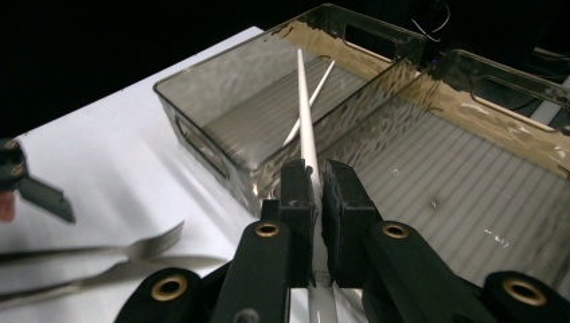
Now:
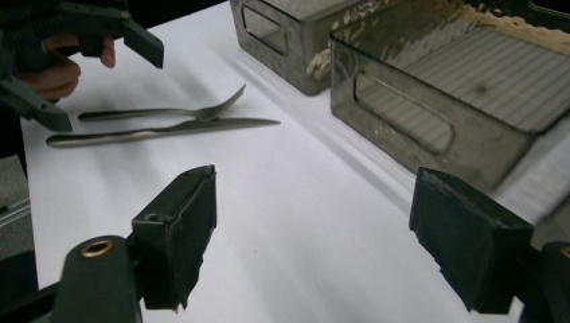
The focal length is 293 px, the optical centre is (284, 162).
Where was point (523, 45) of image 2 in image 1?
[472, 136]
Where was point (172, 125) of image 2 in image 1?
[100, 272]
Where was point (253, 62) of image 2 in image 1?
[195, 165]
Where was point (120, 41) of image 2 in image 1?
[37, 130]
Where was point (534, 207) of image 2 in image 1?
out of view
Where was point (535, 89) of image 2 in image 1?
[488, 200]
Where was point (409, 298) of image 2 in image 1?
out of view
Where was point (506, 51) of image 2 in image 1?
[457, 146]
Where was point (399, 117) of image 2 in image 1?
hidden
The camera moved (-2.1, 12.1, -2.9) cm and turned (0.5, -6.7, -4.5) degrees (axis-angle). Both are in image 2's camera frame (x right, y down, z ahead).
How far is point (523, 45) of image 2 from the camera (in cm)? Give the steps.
Same point in image 1: (472, 136)
Lens distortion: small
Without the rotation = (472, 136) rotated by (-0.5, 6.7, 4.5) degrees = (526, 154)
Parallax in y = 154 - 45 = 109 px
Pixels from centre = 154 - 162 = -8 px
Depth = (focal length × move down - pixels from centre × move ahead) / parallax = (293 × 12.1 - (-8) × (-2.9)) / 109 = (3545.3 - 23.2) / 109 = 3522.1 / 109 = 32.3 cm
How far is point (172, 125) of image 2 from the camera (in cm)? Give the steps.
Same point in image 1: (100, 272)
Lens distortion: small
Without the rotation = (100, 272) rotated by (-0.5, 6.7, 4.5) degrees = (137, 255)
Parallax in y = 255 - 125 = 130 px
Pixels from centre = 255 - 162 = 93 px
Depth = (focal length × move down - pixels from centre × move ahead) / parallax = (293 × 12.1 - 93 × (-2.9)) / 130 = (3545.3 - (-269.7)) / 130 = 3815 / 130 = 29.3 cm
